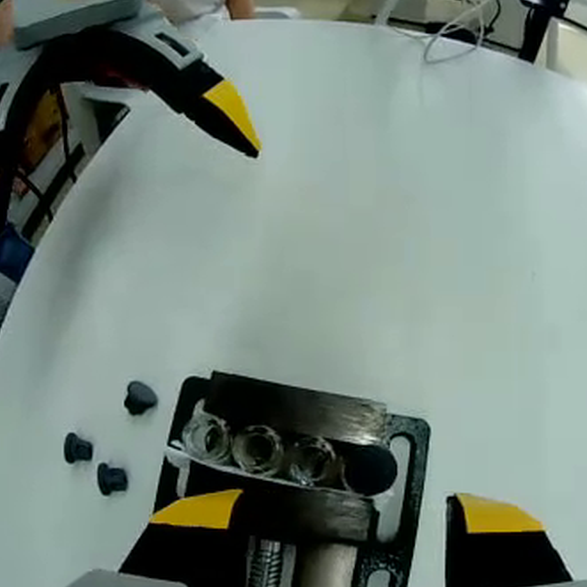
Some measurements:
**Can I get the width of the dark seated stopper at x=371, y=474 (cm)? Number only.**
1.9

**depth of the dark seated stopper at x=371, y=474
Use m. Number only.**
0.127

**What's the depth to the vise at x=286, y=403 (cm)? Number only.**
15.7

